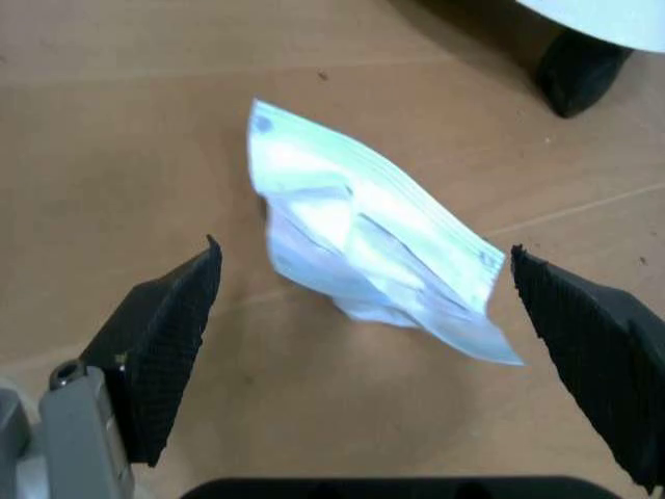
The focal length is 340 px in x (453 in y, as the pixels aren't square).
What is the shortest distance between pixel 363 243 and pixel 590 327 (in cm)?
12.0

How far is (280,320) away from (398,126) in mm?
158

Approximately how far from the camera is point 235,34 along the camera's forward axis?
276mm

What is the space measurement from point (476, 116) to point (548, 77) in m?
0.09

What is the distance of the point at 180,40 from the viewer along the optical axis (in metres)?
0.26

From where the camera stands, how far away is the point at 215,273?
0.12m

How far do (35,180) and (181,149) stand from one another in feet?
0.27

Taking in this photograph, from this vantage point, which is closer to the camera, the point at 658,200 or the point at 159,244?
the point at 159,244

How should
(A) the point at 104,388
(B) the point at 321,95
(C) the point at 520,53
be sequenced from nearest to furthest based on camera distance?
(A) the point at 104,388, (B) the point at 321,95, (C) the point at 520,53

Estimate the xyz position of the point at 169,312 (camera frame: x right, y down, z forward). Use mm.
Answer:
(-42, 12, 87)

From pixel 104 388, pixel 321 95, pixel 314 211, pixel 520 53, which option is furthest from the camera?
pixel 520 53

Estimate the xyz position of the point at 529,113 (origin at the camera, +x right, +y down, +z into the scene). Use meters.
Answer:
(0.189, -0.099, 0.315)

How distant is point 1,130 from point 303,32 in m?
0.22

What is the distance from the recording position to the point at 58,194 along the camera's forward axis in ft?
0.63

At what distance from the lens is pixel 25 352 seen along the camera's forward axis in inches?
6.18

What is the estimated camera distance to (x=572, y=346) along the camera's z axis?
0.300 feet

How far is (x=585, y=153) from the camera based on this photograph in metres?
0.31

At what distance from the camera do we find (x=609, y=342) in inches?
3.11

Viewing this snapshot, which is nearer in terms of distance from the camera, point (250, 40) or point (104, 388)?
point (104, 388)

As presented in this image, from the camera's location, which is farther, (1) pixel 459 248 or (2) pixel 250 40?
(2) pixel 250 40

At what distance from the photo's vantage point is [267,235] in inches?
8.19

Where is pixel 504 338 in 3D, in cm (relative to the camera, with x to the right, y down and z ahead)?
(10.8, 4.0, 20.6)

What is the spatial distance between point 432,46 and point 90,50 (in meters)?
0.29
